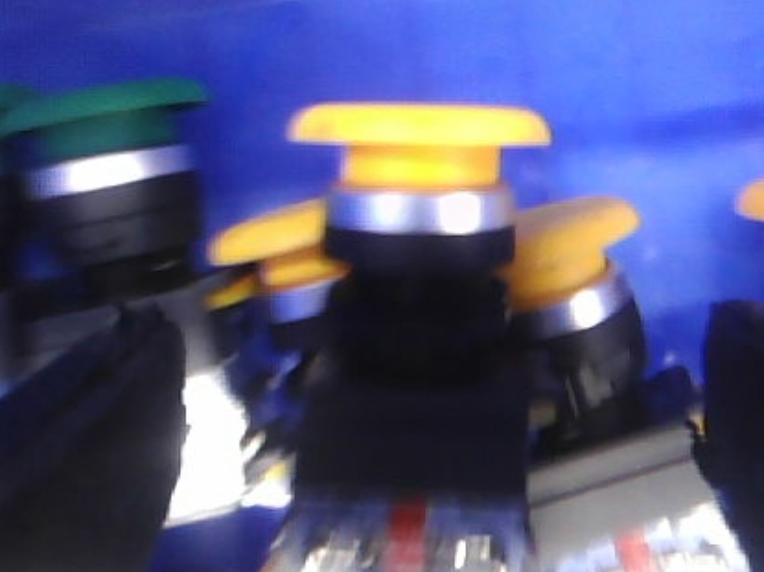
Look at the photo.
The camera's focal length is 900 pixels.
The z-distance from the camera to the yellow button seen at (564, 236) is 14.5 centimeters.
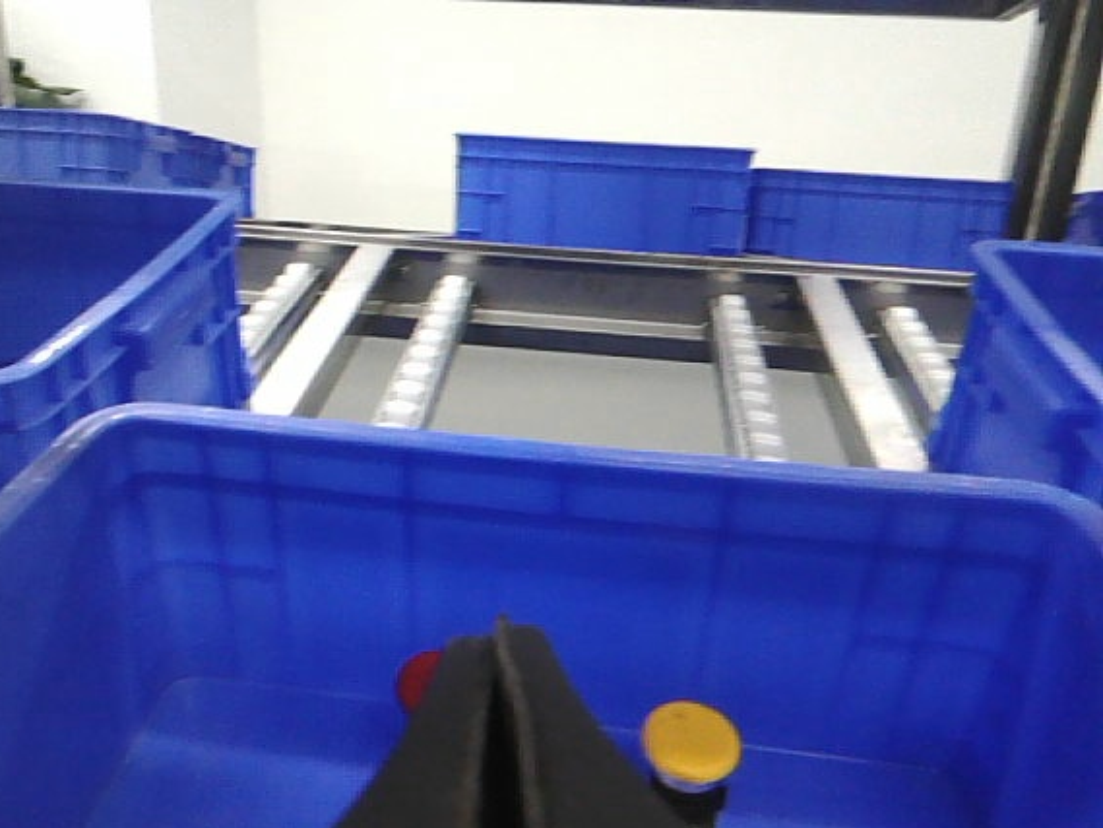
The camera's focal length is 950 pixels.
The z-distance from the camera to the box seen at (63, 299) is 77.4 centimeters.
